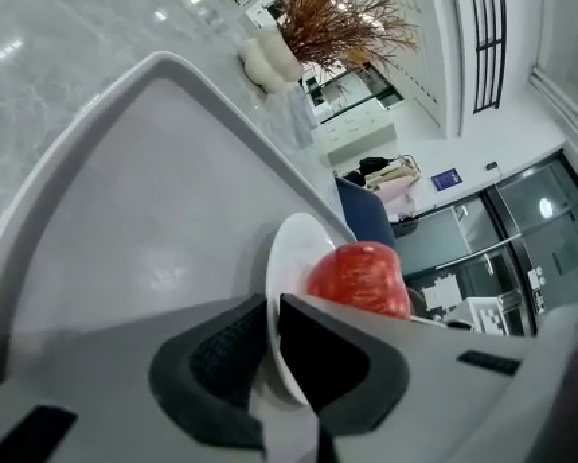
How far from the camera would you say point (391, 80) is?
Point (391, 80) lies at roughly 3.71 meters from the camera.
What is the true 3D distance from point (418, 237) to point (455, 269)?
The 3D distance between point (418, 237) and point (455, 269) comes to 0.77 meters.
Check whether point (155, 259) lies at a greater depth than point (418, 237).
no
Point (406, 88) or point (455, 269): which one is farther away from the camera?
Seen from the camera, of point (406, 88) and point (455, 269) the further one is point (406, 88).
